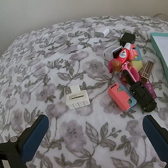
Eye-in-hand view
For the pink case near x=120, y=95, the width is four centimetres.
From the look of it, the black toy car near x=143, y=98 is twenty-two centimetres from the camera.
